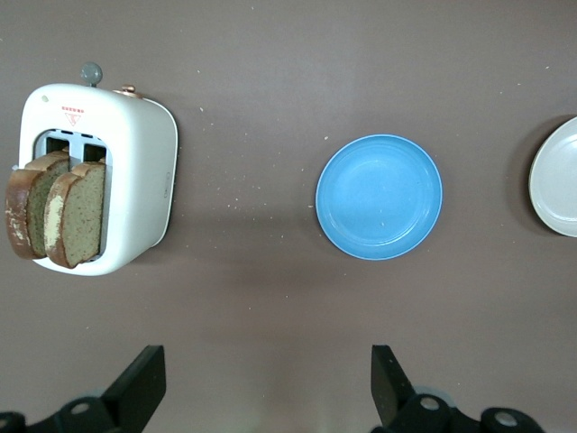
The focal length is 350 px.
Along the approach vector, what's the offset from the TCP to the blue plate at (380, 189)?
Projected onto the approach axis, the distance from the fingertips to the blue plate at (380, 189) comes to 40.4cm.

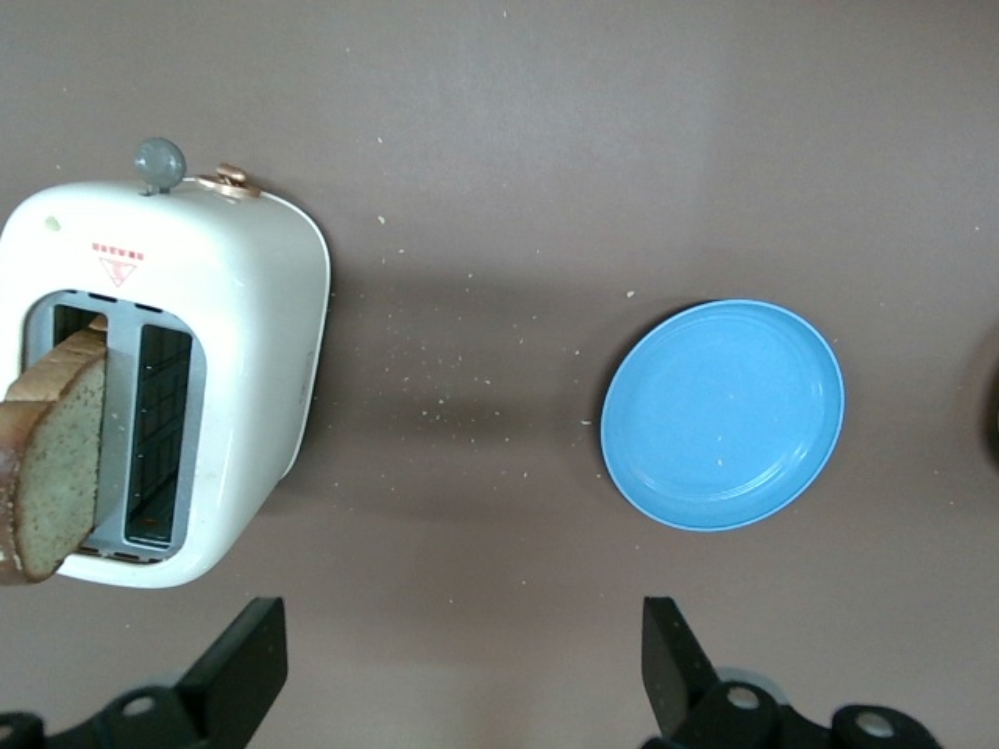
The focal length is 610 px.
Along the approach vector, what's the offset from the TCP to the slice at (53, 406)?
Projected onto the approach axis, the distance from the fingertips to the slice at (53, 406) comes to 10.6cm.

